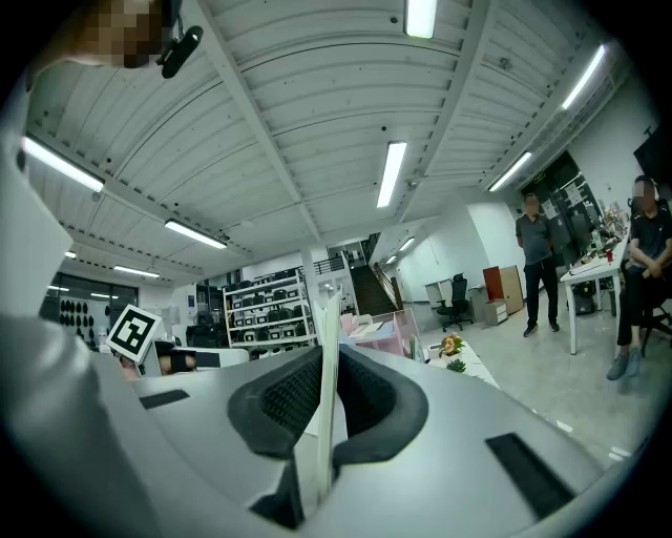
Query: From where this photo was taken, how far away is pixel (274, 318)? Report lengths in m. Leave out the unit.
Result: 3.28
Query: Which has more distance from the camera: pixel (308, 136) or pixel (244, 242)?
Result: pixel (244, 242)
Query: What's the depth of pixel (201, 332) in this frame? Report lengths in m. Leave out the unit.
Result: 3.19
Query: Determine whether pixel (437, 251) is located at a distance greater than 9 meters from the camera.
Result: No
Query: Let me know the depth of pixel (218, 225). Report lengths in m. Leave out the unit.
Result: 2.54
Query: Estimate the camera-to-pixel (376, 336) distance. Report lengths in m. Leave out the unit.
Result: 0.59
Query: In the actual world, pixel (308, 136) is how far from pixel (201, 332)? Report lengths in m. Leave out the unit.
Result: 4.76
